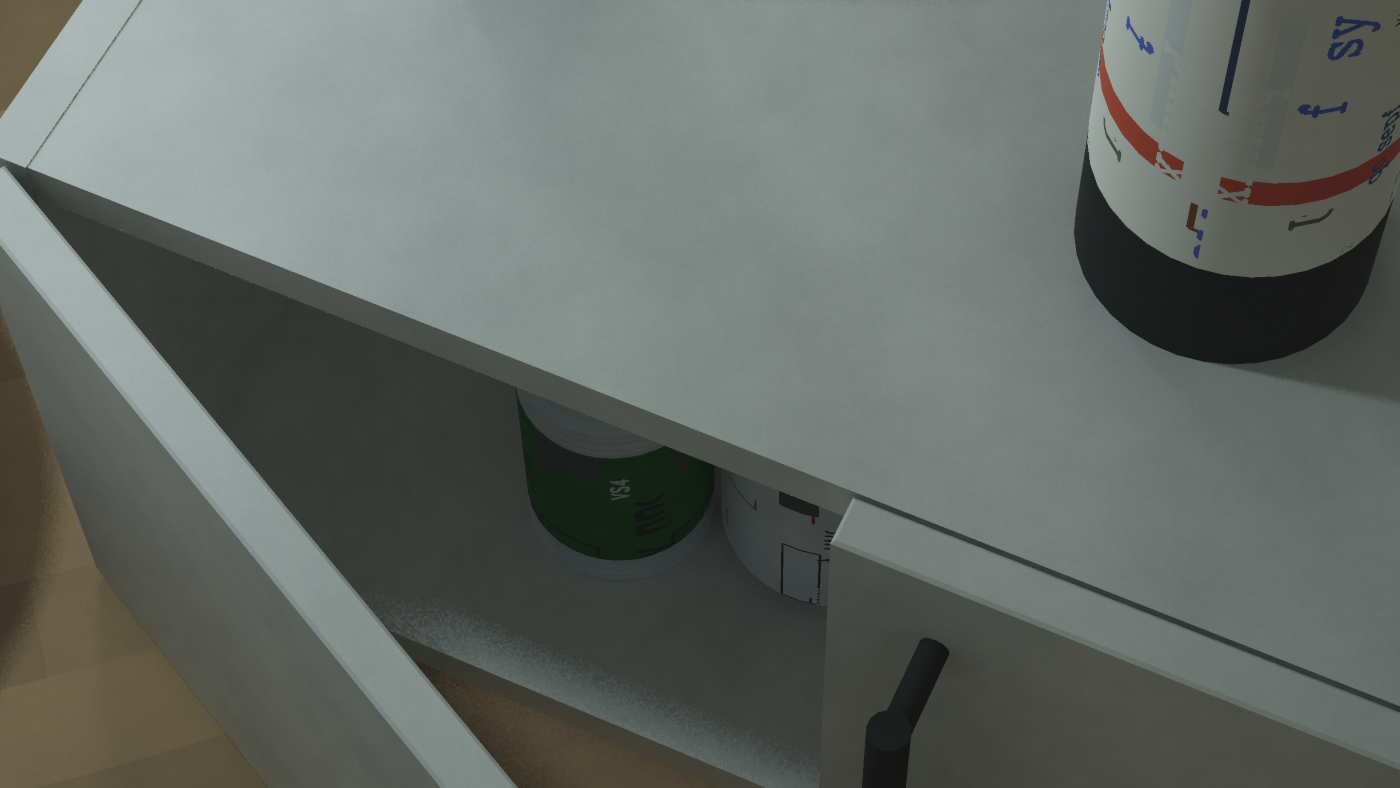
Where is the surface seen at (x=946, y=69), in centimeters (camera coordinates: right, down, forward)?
(6.5, -8.5, 85.7)

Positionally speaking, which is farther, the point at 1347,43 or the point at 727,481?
the point at 727,481

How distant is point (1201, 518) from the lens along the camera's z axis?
787 mm

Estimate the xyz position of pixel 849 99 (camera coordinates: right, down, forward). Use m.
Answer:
(0.039, -0.077, 0.852)

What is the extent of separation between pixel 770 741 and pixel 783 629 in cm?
3.8

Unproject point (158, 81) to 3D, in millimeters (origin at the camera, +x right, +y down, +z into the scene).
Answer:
(-143, -82, 858)

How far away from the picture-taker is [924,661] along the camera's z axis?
31.52 inches

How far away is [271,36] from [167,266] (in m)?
0.114

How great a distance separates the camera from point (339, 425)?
3.388ft

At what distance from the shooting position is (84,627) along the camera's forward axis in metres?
1.013

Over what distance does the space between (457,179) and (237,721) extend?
20.5 centimetres

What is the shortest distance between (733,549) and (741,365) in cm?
20.5

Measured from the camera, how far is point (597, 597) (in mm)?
1000

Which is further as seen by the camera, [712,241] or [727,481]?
[727,481]

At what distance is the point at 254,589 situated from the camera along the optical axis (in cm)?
81.0

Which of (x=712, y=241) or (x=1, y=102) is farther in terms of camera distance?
(x=1, y=102)

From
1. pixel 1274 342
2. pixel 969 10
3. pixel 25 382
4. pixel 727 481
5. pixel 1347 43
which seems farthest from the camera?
pixel 25 382

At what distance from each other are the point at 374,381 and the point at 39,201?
20.1 cm

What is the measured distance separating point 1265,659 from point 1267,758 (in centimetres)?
2.5

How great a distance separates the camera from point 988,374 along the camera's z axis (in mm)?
809

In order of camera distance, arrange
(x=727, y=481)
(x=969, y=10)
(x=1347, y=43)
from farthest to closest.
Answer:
(x=727, y=481), (x=969, y=10), (x=1347, y=43)

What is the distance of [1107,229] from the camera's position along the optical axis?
794 mm

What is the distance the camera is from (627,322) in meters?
0.818
